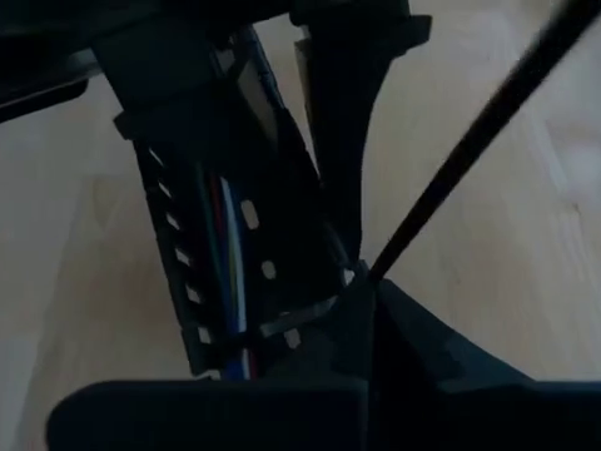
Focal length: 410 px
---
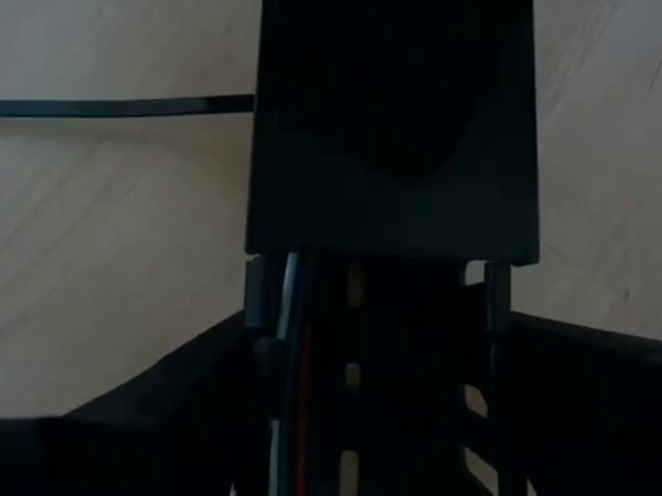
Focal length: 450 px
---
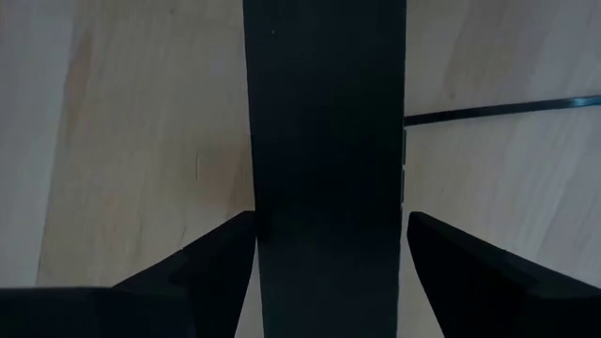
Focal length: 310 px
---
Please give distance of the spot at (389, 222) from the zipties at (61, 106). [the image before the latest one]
Estimated: 10.5 cm.
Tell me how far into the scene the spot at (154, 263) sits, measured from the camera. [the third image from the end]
About 18.7 cm.
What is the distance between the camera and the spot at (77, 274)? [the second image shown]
Approximately 11.7 cm.
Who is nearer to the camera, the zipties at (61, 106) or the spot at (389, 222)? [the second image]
Closer: the spot at (389, 222)
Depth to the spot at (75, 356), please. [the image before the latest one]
About 11.3 cm from the camera.
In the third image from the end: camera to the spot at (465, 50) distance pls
About 26.8 cm from the camera.
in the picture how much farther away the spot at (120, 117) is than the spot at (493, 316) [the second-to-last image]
I'd say 4.4 cm.
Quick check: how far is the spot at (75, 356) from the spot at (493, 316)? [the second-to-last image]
roughly 10.2 cm
